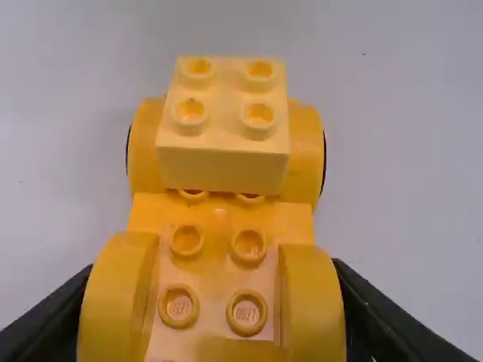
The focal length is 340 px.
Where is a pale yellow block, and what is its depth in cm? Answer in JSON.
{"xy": [224, 168], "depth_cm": 8.5}
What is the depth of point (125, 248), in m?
0.080
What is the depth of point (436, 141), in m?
0.130
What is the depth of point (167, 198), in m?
0.097
